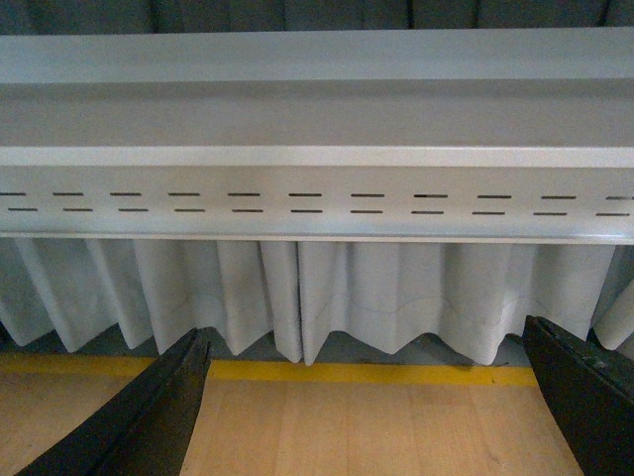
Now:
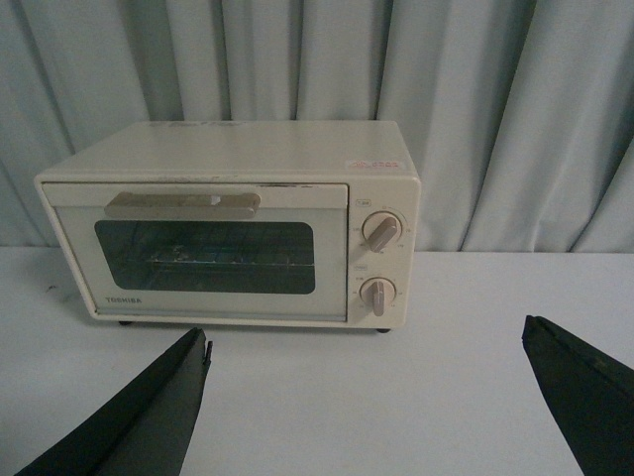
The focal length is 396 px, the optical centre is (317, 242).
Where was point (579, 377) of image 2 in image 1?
on the gripper
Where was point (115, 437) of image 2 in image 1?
on the gripper
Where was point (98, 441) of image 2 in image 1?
on the gripper
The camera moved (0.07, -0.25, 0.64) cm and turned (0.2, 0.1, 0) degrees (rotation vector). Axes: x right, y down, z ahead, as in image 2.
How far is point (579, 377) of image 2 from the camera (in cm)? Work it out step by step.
In image 1: it moves with the camera, so can't triangulate
Estimated depth ≈ 8.1 cm
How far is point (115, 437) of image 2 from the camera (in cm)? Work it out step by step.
In image 1: it moves with the camera, so can't triangulate
Estimated depth ≈ 6.4 cm
